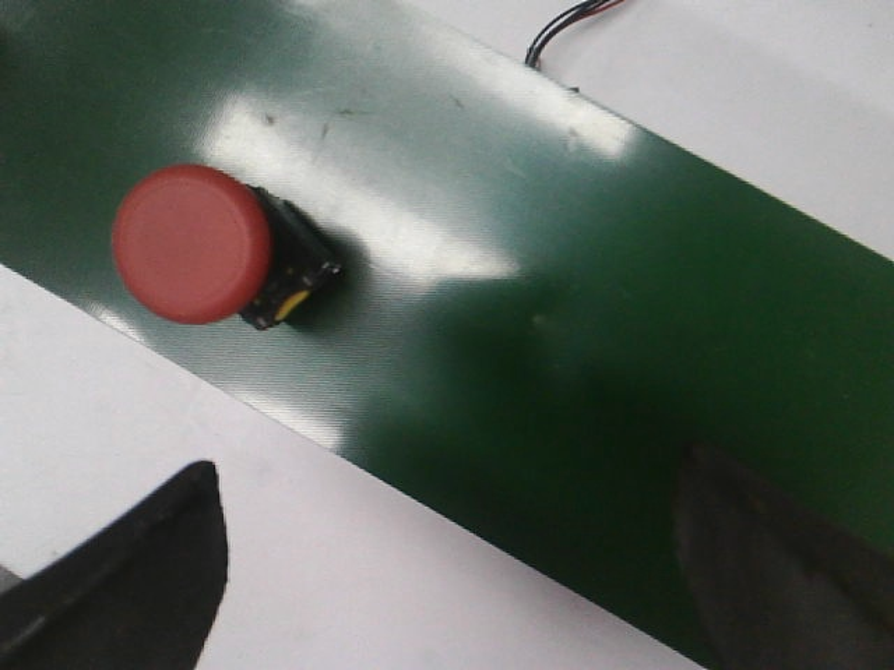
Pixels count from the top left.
* **the red button width (millimeters):** 38
* **the red button depth from viewpoint (millimeters):** 166
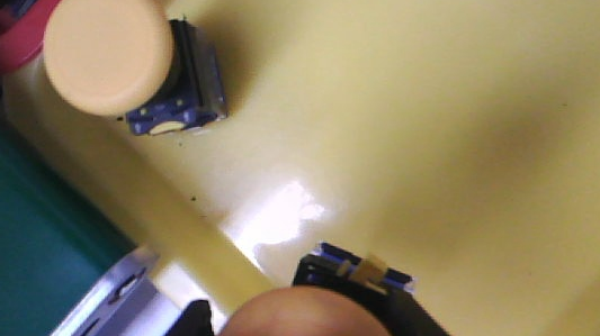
* **the yellow button width (millimeters):** 39
* **the yellow button depth from viewpoint (millimeters):** 160
